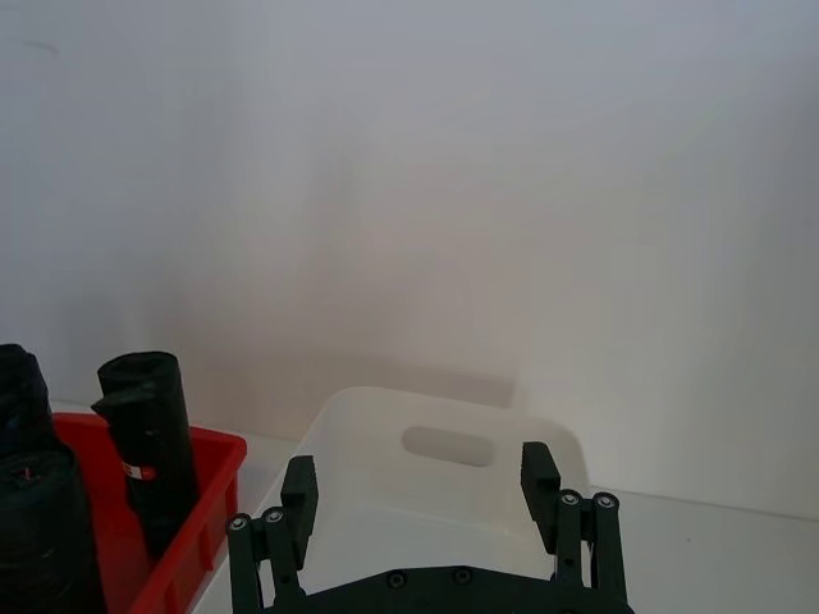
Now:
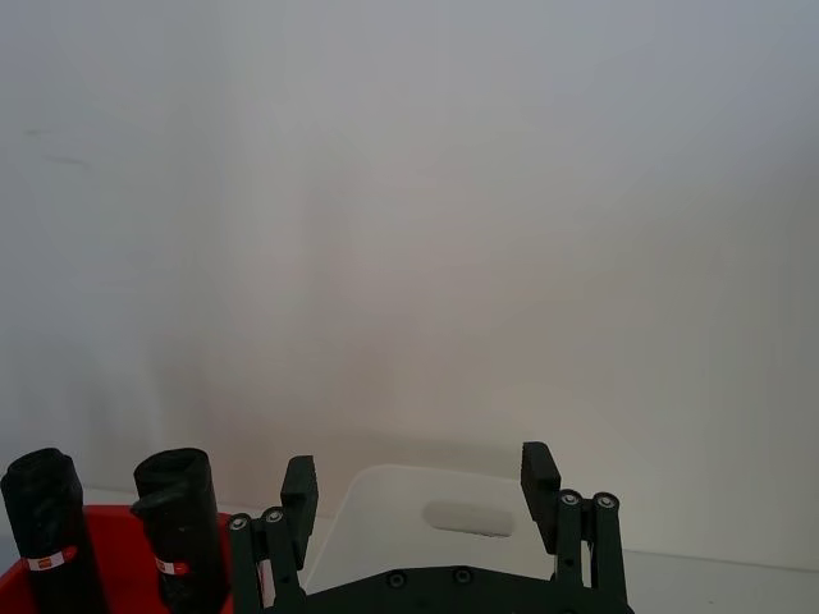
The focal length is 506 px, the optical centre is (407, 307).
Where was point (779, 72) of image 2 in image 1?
out of view
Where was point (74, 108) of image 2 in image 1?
out of view
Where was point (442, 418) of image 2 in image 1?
[427, 347]
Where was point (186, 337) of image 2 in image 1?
[164, 248]
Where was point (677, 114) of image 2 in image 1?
[702, 22]
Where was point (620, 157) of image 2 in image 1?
[634, 70]
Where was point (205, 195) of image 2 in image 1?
[186, 91]
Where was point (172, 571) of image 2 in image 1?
[138, 475]
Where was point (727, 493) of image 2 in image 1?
[712, 437]
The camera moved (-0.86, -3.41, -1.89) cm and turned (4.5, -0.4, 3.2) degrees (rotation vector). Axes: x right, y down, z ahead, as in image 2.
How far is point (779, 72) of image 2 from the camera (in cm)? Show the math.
Match in image 1: out of view, so can't triangulate
Estimated depth ~ 35.4 cm
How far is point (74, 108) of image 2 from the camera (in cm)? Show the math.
Match in image 1: out of view, so can't triangulate
Estimated depth ~ 42.4 cm
